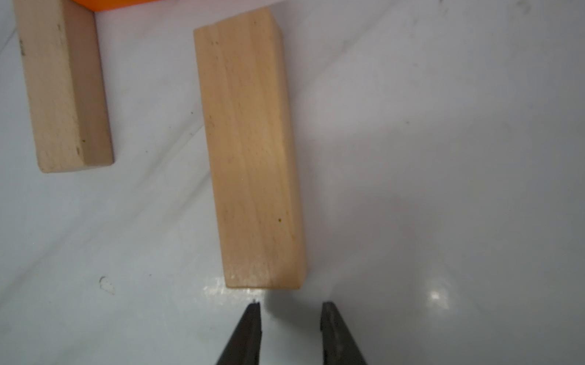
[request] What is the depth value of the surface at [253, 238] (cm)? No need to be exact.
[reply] 9
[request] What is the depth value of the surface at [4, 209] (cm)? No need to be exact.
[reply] 14
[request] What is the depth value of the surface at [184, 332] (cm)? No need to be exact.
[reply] 12
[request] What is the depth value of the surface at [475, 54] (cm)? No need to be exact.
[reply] 8
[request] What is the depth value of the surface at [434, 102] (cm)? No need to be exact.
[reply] 8
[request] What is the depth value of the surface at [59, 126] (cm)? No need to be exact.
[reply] 10
